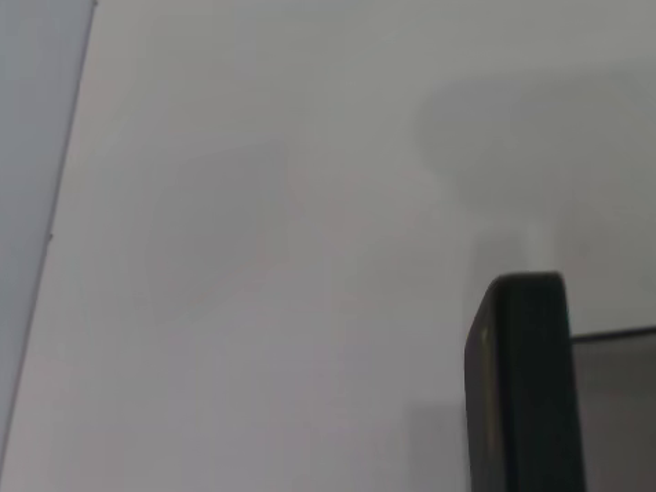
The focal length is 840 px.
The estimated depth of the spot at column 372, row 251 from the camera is 33.8 cm.
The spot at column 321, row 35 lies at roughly 38.7 cm from the camera.
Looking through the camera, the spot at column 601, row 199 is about 30.1 cm away.
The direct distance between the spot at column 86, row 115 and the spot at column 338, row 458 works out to 23.1 cm.
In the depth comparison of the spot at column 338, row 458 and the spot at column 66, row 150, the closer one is the spot at column 338, row 458.
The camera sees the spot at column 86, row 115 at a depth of 43.8 cm.
